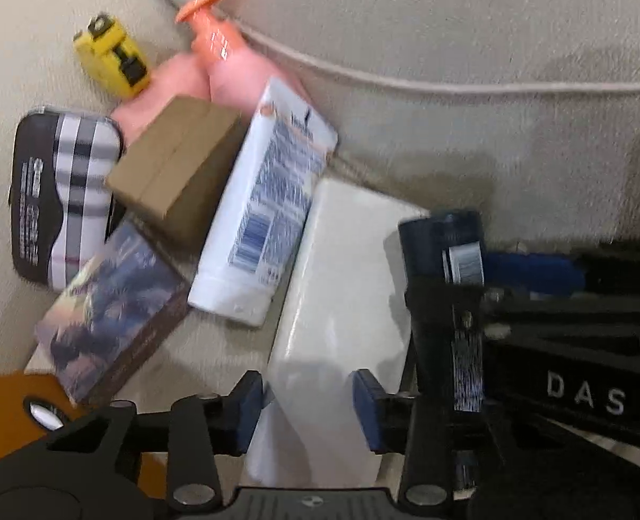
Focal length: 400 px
**is the spot at pixel (557, 276) further away than 9 cm from cam**
Yes.

**Which is closer: the spot at pixel (147, 309), the spot at pixel (442, 478)? Use a full sentence.**
Between the spot at pixel (442, 478) and the spot at pixel (147, 309), the nearer to the camera turns out to be the spot at pixel (442, 478).

**What distance is there between the spot at pixel (147, 309) and the spot at pixel (557, 276) in centimetres? Use a full sentence.**
The straight-line distance between the spot at pixel (147, 309) and the spot at pixel (557, 276) is 18.5 cm.

**Tell me how far into the scene the spot at pixel (67, 88) sits, measured from the camera. Report lengths in centimetres. Use a full sentence.**
The range from the camera to the spot at pixel (67, 88) is 19.6 cm.

**What distance is the spot at pixel (53, 276) from the camera at in centimetres? Use a full sentence.**
Seen from the camera, the spot at pixel (53, 276) lies at a depth of 19.5 cm.

**Is the spot at pixel (103, 218) out past 8 cm from the camera?**
Yes.

